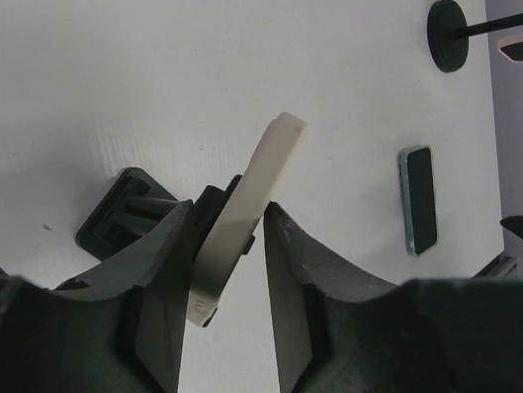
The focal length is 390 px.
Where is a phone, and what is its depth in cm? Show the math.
Location: (415, 159)
Edge pixels: (414, 146), (422, 252)
Apparent span = √((422 − 414)² + (252 − 146)²) = 106 px
True span ≈ 15.0 cm
Distance from the camera = focal length × true span / apparent span = 390 × 15.0 / 106 = 55.2 cm
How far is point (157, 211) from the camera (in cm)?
24.5
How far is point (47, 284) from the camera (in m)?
0.256
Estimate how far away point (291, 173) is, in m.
0.396
